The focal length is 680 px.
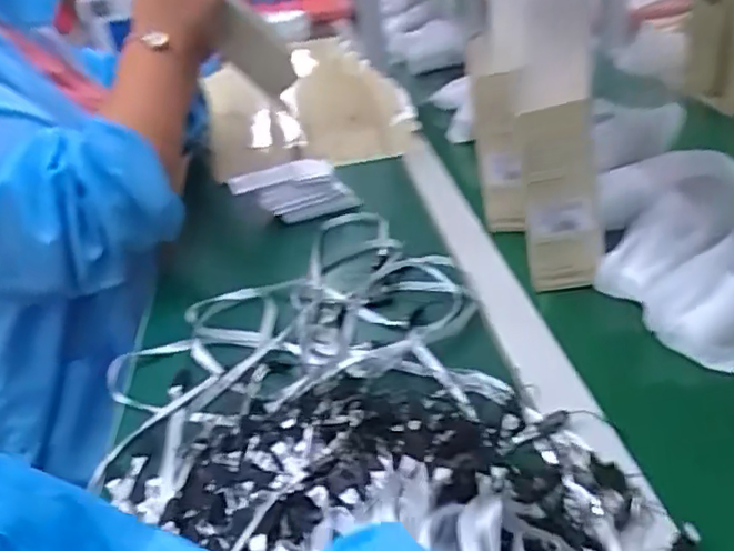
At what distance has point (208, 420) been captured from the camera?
1.679ft

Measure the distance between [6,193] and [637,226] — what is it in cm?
56.1

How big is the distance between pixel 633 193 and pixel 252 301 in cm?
39.4

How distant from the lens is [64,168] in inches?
25.19

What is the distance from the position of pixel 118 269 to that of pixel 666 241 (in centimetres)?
54.1

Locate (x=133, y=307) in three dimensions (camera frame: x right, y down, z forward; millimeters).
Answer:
(-253, 35, 763)

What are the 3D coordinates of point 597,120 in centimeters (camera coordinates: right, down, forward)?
(29.2, -19.6, 84.9)

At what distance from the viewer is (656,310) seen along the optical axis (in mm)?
511

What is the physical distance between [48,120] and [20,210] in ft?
0.39

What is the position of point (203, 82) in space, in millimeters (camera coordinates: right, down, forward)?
(-247, -292, 1057)

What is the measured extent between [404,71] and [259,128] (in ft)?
1.76

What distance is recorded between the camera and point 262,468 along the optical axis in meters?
0.42

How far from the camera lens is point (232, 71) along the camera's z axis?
0.94 metres

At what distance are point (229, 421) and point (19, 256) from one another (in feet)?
0.95

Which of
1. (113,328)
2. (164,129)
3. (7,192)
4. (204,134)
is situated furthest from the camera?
(204,134)

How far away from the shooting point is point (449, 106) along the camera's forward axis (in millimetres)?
1220

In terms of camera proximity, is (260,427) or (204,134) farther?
(204,134)

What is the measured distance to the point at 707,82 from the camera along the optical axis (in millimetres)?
1148

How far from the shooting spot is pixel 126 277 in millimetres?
740

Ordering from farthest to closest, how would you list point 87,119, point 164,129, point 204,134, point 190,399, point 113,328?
1. point 204,134
2. point 164,129
3. point 113,328
4. point 87,119
5. point 190,399

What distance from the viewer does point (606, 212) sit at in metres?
0.65

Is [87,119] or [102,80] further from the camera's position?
[102,80]

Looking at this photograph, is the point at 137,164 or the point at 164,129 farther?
the point at 164,129
